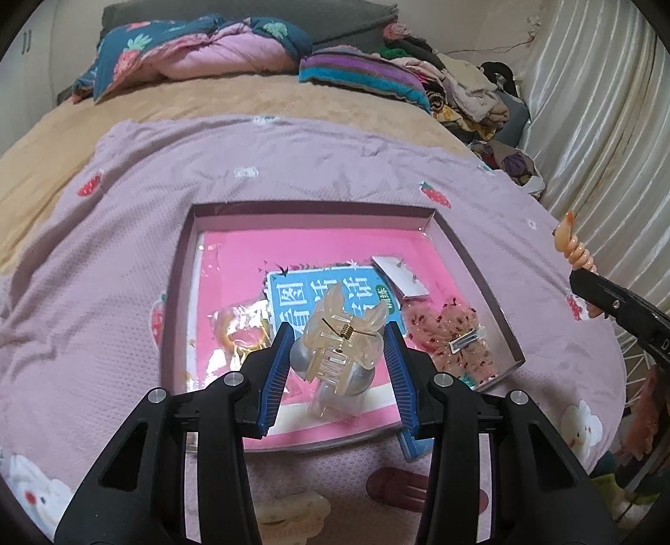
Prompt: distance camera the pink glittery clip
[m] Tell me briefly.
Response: 0.209 m.

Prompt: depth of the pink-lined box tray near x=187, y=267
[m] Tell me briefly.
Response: 0.217 m, roughly.

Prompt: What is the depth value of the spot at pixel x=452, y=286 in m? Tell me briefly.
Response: 0.294 m, roughly.

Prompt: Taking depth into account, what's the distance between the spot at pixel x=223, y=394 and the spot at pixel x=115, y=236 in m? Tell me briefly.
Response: Roughly 0.261 m.

